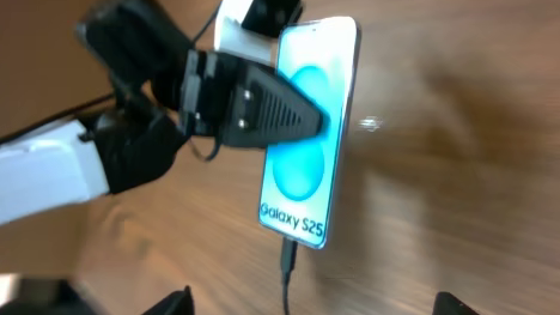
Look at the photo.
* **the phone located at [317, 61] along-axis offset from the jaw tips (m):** 0.19
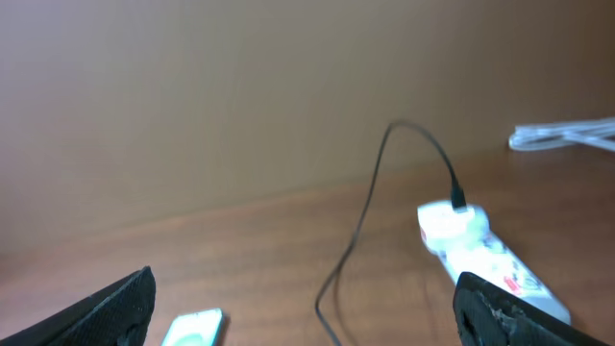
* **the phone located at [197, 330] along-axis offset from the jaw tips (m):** 0.18
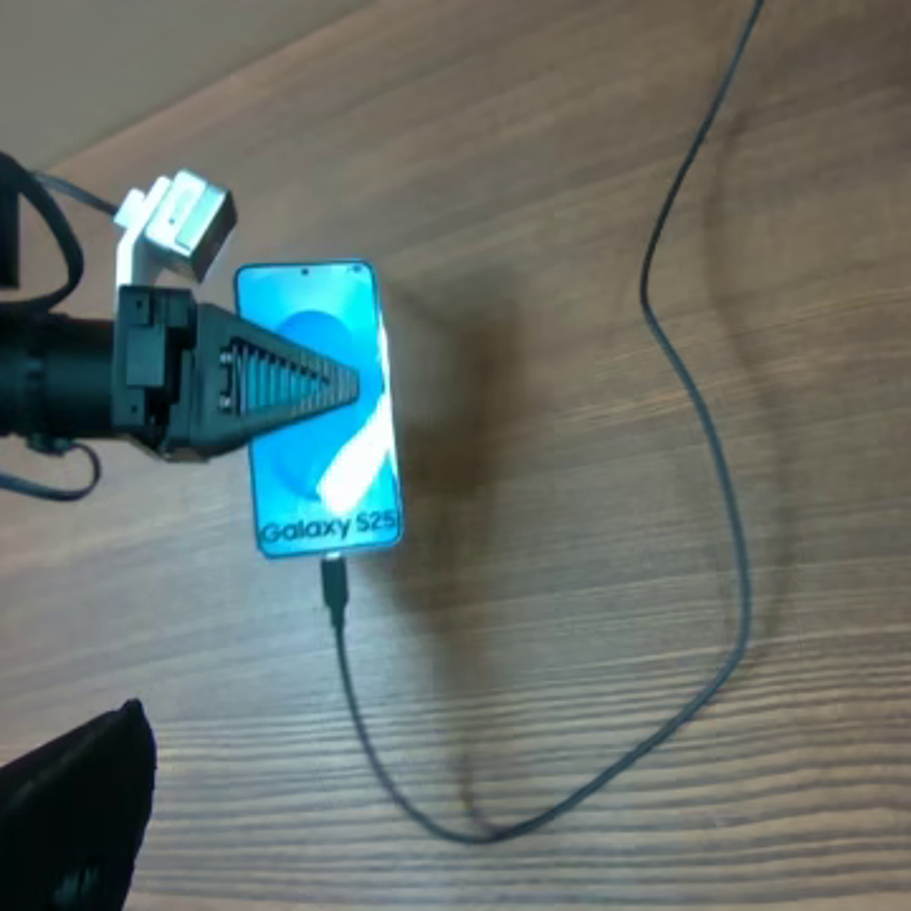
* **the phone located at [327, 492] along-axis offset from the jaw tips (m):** 0.27
